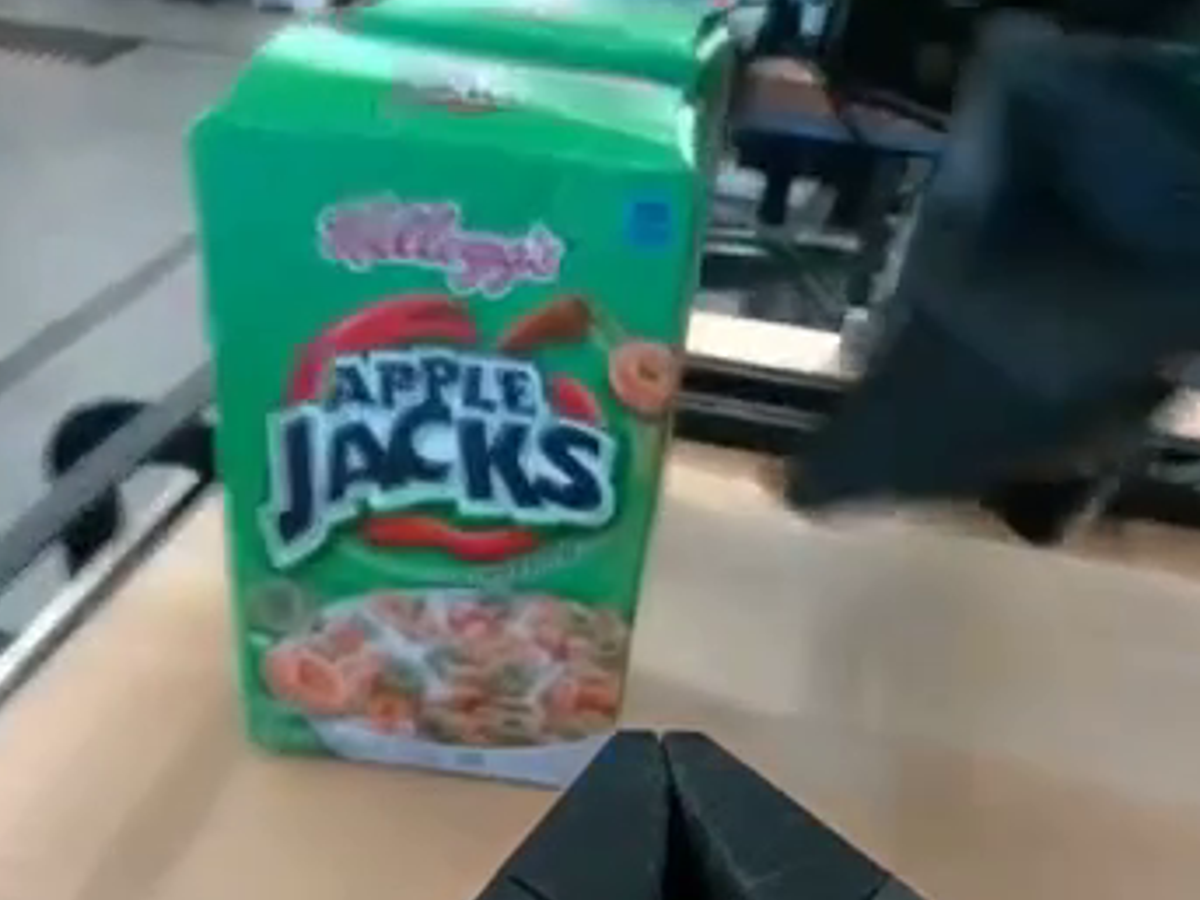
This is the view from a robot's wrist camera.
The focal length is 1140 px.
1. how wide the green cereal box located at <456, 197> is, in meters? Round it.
0.08 meters
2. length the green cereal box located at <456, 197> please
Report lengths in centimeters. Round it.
13 centimeters
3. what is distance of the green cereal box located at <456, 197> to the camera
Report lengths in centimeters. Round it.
17 centimeters
